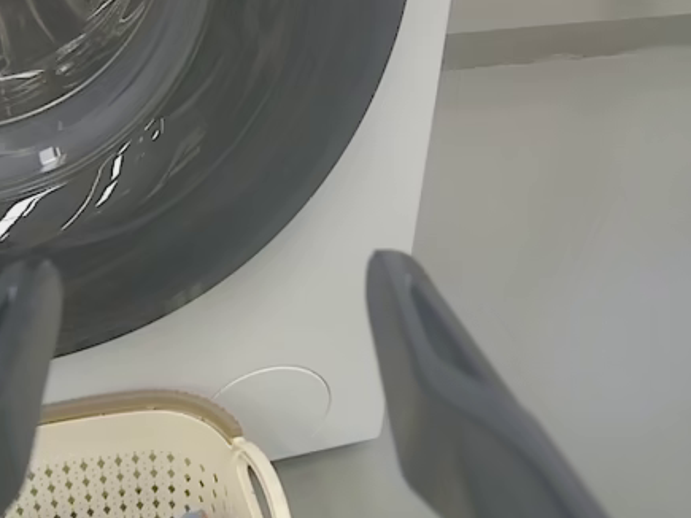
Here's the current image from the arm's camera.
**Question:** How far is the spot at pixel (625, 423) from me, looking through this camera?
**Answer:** 0.740 m

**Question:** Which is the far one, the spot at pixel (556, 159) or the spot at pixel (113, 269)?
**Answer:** the spot at pixel (556, 159)

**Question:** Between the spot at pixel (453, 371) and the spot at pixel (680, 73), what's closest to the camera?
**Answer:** the spot at pixel (453, 371)

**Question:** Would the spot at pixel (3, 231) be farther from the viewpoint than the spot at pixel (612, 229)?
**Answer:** no

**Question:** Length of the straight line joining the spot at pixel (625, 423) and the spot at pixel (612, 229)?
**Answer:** 0.303 m

